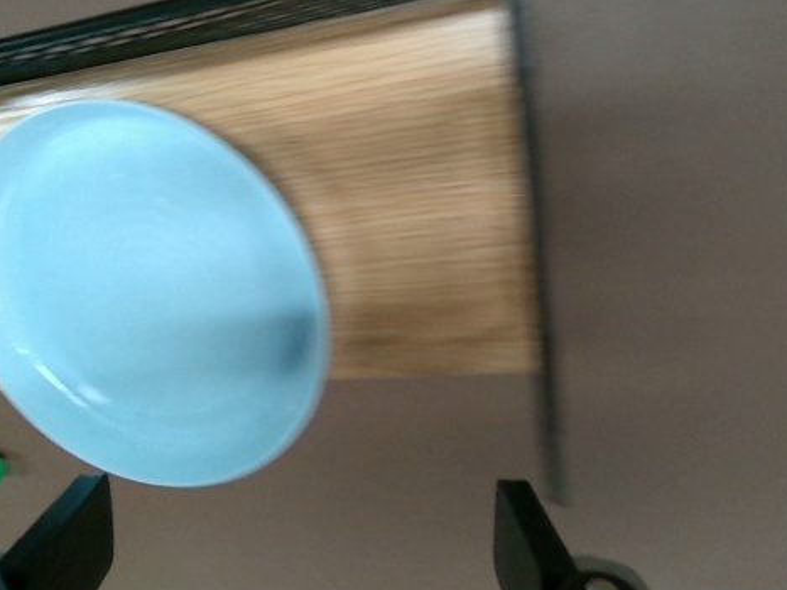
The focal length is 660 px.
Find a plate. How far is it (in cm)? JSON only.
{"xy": [137, 276], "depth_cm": 31.4}
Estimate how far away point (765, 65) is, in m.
0.354
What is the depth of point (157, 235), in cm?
30.3
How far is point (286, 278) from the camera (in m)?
0.292
